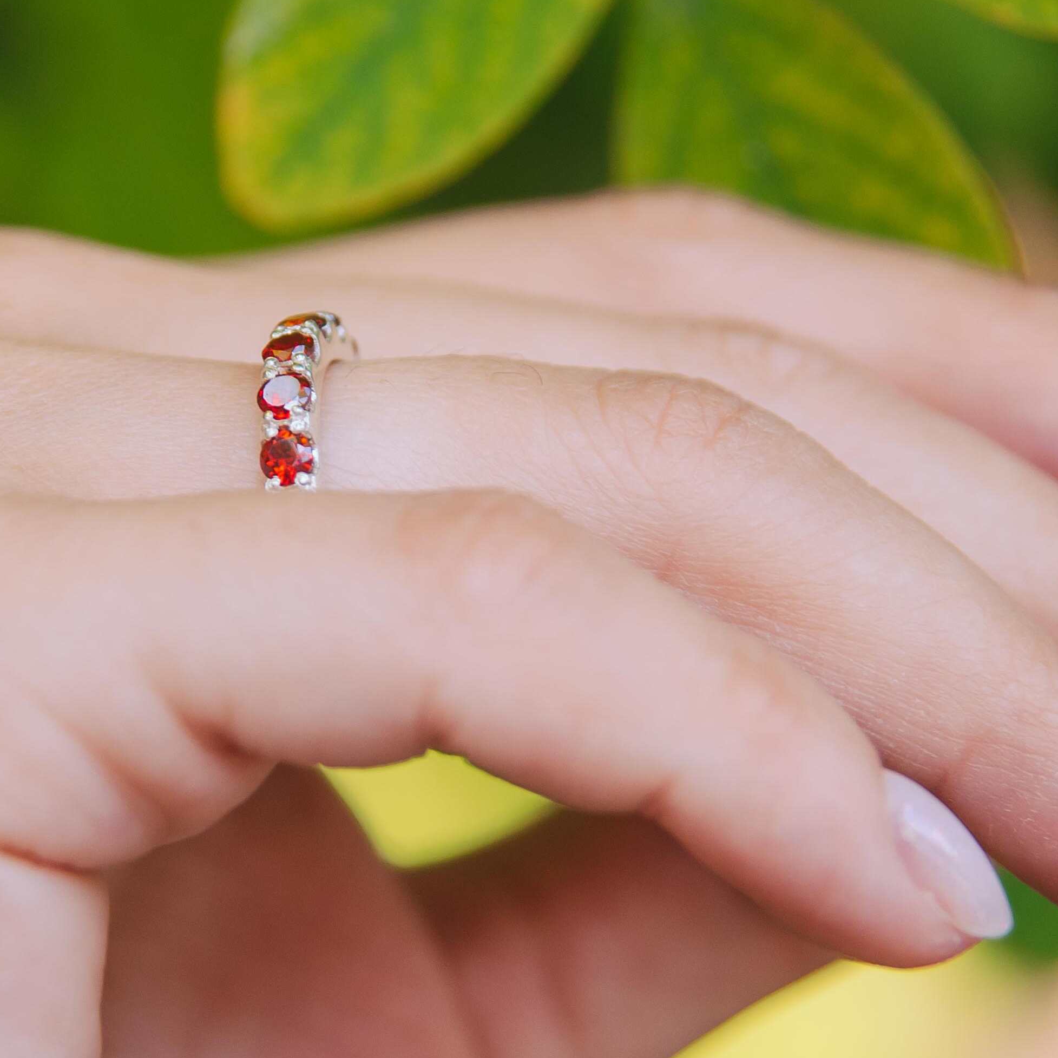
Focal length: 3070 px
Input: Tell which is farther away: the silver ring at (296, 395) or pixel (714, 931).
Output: Pixel (714, 931).
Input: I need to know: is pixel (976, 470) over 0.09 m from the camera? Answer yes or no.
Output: Yes.
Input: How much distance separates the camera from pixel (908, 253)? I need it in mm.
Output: 201 mm.
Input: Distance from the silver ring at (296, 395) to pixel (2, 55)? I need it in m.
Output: 0.072 m.
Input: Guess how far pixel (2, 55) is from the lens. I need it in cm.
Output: 24.4 cm.
